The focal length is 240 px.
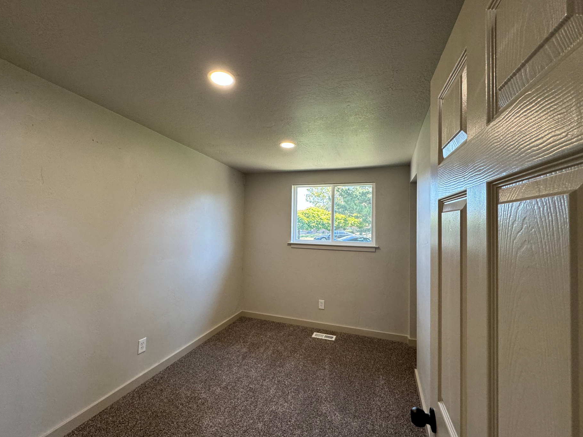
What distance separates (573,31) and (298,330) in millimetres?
3436

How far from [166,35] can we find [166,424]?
2293 mm

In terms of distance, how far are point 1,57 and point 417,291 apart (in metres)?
3.30

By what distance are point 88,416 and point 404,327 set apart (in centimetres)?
308

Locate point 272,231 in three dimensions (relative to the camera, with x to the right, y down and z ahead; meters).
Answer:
(-0.29, 0.19, 3.61)

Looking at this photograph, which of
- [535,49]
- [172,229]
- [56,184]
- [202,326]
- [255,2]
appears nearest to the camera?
[535,49]

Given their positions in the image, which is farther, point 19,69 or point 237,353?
point 237,353

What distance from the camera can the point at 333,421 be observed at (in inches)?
69.5

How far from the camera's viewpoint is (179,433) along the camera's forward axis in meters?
1.60

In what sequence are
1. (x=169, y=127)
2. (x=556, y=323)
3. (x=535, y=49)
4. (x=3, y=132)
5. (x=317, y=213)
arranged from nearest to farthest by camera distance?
1. (x=556, y=323)
2. (x=535, y=49)
3. (x=3, y=132)
4. (x=169, y=127)
5. (x=317, y=213)

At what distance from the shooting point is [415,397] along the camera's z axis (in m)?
2.04

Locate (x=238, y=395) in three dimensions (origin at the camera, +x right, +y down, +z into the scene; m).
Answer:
(-0.43, 1.44, 1.99)

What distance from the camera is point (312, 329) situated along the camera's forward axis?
10.8 ft

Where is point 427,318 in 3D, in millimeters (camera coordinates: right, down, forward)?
(931, 684, 1706)

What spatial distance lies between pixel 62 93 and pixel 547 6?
2.14 meters

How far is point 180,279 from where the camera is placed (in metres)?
2.50

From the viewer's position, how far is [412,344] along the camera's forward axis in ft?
9.51

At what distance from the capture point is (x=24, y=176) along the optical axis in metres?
1.32

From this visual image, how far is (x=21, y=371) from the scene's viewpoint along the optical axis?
1332mm

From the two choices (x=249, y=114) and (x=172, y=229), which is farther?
(x=172, y=229)

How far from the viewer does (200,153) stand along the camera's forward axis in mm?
2710

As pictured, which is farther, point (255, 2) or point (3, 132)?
point (3, 132)

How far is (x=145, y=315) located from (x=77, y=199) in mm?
1102
